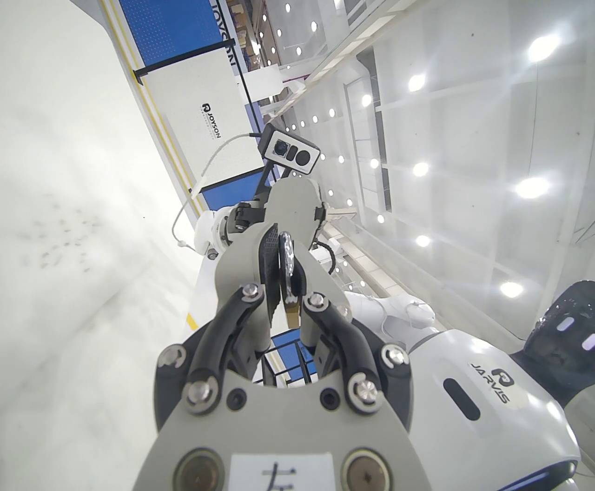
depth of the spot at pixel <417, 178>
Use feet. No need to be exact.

I'd say 14 feet.

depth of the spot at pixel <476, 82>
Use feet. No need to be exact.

I'd say 9 feet.

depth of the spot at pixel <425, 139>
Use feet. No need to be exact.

I'd say 13 feet.

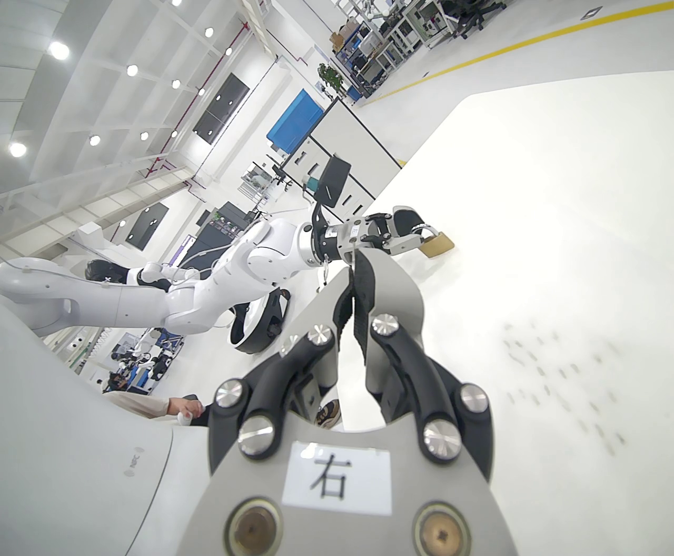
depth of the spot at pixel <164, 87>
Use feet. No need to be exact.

I'd say 14 feet.

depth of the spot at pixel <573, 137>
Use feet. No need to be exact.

I'd say 1 foot.

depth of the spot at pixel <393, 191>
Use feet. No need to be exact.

I'd say 2 feet.

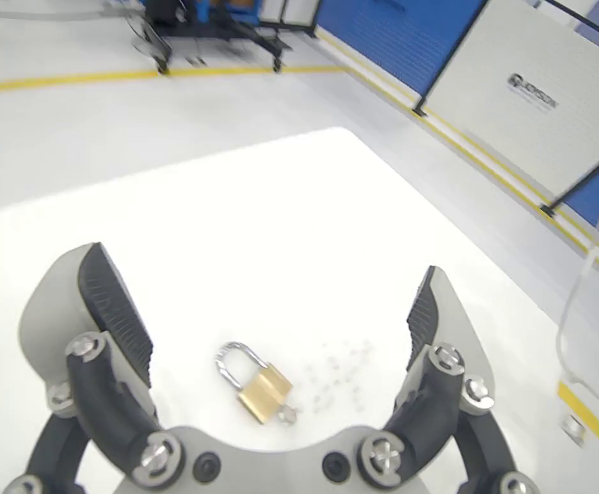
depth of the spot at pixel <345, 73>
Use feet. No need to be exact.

I'd say 10 feet.

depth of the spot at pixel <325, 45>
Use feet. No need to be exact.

I'd say 11 feet.

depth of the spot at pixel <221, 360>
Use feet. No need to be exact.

I'd say 1 foot.

